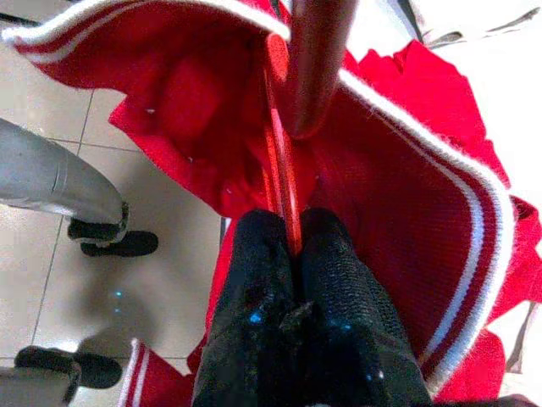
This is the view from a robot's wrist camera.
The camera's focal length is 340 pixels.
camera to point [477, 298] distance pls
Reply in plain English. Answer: Point [477, 298] sits 61 mm from the camera.
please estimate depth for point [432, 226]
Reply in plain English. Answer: The camera's distance to point [432, 226] comes out to 70 mm.
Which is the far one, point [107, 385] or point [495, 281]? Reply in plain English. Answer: Between point [495, 281] and point [107, 385], the one that lies farther from the camera is point [107, 385].
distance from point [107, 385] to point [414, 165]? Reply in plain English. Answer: Point [107, 385] and point [414, 165] are 785 mm apart.
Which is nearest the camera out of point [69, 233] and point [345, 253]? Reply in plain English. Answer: Depth-wise, of point [69, 233] and point [345, 253], the nearer is point [345, 253].
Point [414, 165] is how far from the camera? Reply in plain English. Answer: From the viewpoint of this photo, point [414, 165] is 68 mm away.
